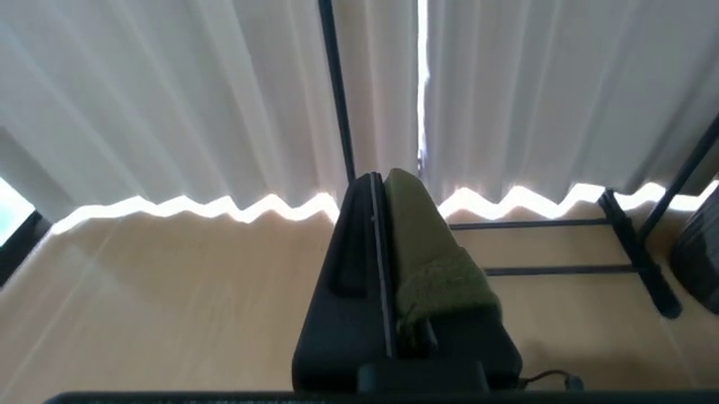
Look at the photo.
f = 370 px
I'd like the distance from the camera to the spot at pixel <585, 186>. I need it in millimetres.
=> The camera is 1147 mm from the spot at pixel <585, 186>.
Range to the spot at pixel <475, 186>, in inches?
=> 46.5 in.
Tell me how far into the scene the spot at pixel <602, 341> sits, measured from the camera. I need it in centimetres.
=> I'd estimate 87.2 cm.
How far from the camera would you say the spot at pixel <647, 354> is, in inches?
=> Approximately 33.2 in.
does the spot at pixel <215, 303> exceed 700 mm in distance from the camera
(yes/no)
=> Yes
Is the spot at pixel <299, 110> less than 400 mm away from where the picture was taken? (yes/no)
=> No
